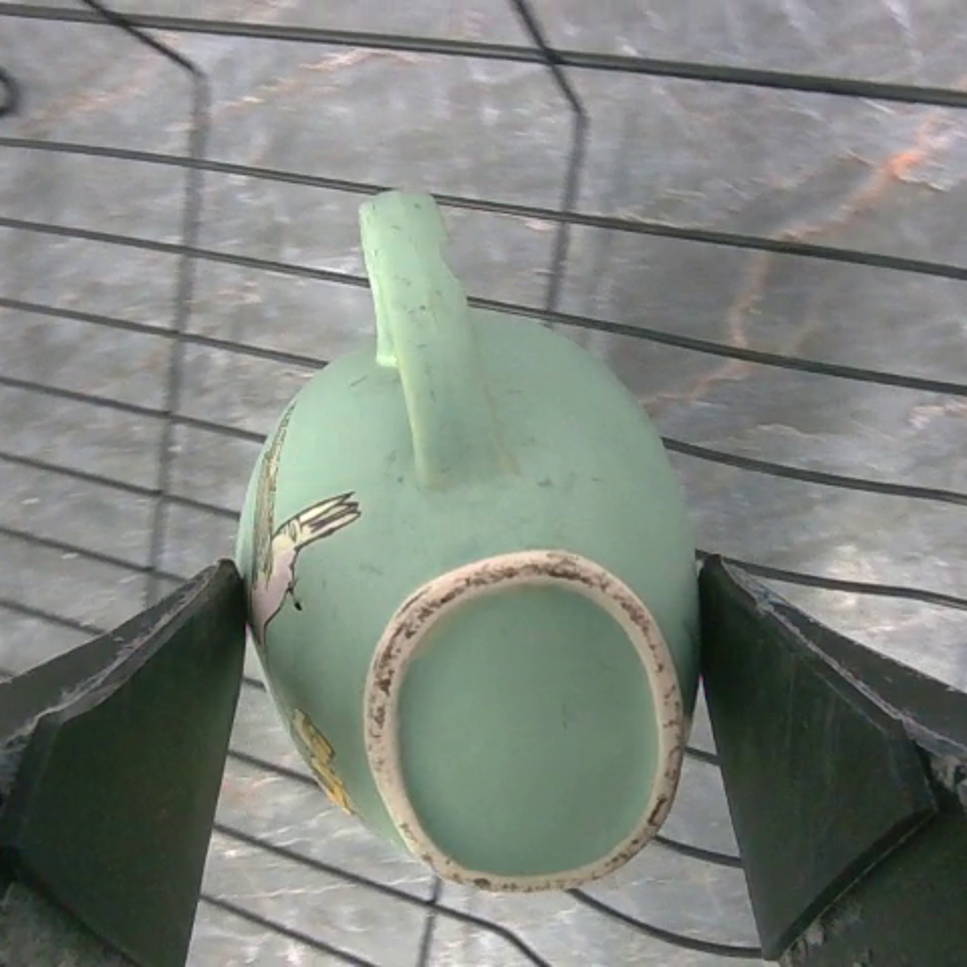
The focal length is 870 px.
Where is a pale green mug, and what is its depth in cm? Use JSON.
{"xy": [466, 538], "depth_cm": 11.0}
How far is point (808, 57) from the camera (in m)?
0.230
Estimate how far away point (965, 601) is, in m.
0.234
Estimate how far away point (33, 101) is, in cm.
30.2
